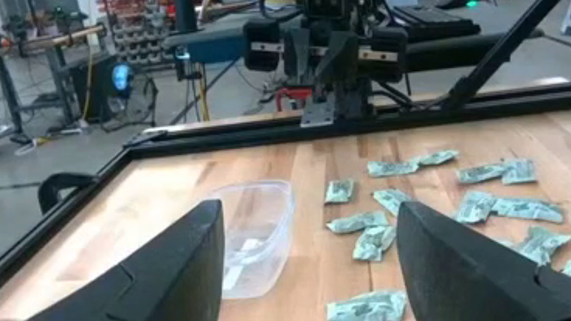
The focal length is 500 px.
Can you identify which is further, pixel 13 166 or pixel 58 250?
pixel 13 166

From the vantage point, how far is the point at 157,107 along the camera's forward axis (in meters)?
3.328

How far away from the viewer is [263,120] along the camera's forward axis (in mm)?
647

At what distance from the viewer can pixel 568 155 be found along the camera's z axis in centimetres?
44.3

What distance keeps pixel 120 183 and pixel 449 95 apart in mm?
387

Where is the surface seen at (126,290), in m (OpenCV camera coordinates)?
(-0.021, 0.017, 0.066)

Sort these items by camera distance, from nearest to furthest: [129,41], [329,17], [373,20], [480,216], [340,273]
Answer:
1. [340,273]
2. [480,216]
3. [329,17]
4. [373,20]
5. [129,41]

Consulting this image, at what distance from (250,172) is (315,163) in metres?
0.068

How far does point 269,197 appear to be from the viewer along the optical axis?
46.9cm

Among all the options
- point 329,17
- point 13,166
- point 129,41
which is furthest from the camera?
point 129,41

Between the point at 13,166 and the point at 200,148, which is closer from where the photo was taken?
the point at 200,148

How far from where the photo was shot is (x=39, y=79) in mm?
3667

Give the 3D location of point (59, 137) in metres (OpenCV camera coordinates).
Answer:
(-1.492, -0.154, 3.248)

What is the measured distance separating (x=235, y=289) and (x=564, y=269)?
0.708ft

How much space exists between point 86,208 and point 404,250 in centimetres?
47.0

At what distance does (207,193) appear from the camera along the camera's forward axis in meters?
0.495

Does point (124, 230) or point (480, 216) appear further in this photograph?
point (124, 230)

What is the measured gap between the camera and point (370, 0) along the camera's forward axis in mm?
547

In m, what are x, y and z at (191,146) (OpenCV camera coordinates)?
(-0.115, -0.018, 0.609)

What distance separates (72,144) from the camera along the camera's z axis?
3087mm

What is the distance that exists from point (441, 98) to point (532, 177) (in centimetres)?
19.3

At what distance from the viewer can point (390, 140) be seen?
53.4 centimetres

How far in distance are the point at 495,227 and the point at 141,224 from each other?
0.987 feet
